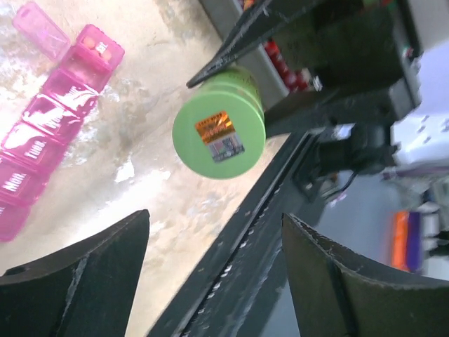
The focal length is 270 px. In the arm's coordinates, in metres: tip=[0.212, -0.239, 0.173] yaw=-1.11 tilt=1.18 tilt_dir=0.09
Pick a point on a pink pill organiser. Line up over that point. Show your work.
Pink pill organiser: pixel (33, 147)
Going straight down, the gripper lands at: (109, 219)
Offset right in the picture ≈ -0.072 m
Offset up in the picture ≈ 0.053 m
Picture right, in the arm's axes = (cos(yaw), sin(yaw)) = (cos(-1.11), sin(-1.11)) = (0.445, -0.896)
Picture up, in the arm's axes = (-sin(yaw), cos(yaw)) = (0.896, 0.445)
Move = offset right × picture right + offset up × picture up = -0.072 × (0.445, -0.896) + 0.053 × (0.896, 0.445) = (0.015, 0.088) m
Target = tip + move = (0.212, -0.239) + (0.015, 0.088) = (0.227, -0.151) m
Length of the move = √(0.015² + 0.088²) = 0.089 m
Lined up to begin with (within 0.02 m)? 0.089 ≥ 0.02, so no
